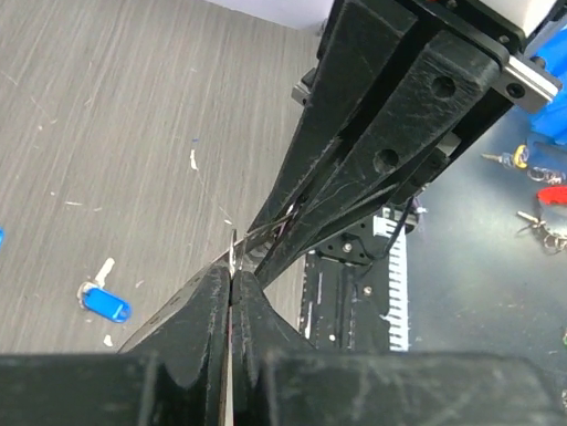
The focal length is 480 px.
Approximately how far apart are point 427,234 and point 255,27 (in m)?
0.388

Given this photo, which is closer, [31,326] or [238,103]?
[31,326]

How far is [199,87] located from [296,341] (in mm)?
579

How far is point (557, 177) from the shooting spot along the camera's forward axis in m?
0.760

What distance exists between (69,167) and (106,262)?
0.122 metres

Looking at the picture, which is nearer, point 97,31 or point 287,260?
point 287,260

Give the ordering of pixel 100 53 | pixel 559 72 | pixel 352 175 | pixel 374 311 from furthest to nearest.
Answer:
pixel 559 72, pixel 100 53, pixel 374 311, pixel 352 175

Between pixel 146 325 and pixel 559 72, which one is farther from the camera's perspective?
pixel 559 72

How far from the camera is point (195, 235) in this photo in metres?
0.528

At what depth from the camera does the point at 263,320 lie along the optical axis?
0.320 feet

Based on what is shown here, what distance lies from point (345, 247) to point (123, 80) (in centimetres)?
34.7

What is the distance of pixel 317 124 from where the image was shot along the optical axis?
181mm

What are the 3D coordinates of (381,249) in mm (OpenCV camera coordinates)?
(118, 44, 594)

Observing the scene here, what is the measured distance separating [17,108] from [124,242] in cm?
20.9

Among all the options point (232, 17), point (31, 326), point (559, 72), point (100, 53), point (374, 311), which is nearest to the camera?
point (31, 326)

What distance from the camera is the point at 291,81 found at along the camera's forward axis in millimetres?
688

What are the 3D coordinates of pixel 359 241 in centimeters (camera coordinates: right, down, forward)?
(9.0, 3.5, 58.6)

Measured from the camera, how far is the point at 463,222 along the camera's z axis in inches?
26.05

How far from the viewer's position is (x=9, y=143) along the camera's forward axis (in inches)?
19.78

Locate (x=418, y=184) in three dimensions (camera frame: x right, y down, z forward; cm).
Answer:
(5.8, -1.2, 21.4)

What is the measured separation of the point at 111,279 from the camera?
0.474 metres

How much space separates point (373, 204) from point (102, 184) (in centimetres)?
38.2

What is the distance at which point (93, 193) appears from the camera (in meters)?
0.510
